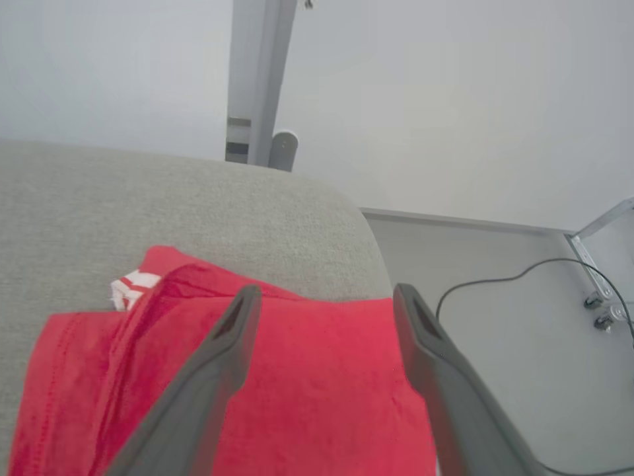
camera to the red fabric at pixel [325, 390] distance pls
From the lens, the red fabric at pixel [325, 390] is about 20.0 centimeters away.
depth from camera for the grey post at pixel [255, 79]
In this image, the depth of the grey post at pixel [255, 79] is roughly 43.5 centimeters.
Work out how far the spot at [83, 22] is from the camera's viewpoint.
The depth of the spot at [83, 22] is 32.8 centimeters.
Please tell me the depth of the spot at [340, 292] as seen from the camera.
From the lens, the spot at [340, 292] is about 29.7 centimeters away.
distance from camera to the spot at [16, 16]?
Looking through the camera, the spot at [16, 16] is about 30.7 centimeters away.
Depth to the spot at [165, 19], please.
The distance between the lens and the spot at [165, 19] is 34.5 centimeters.
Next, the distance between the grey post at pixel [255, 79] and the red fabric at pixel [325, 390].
The distance of the grey post at pixel [255, 79] from the red fabric at pixel [325, 390] is about 39.6 centimeters.
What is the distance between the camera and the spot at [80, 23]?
The picture puts the spot at [80, 23] at a depth of 32.7 centimeters.
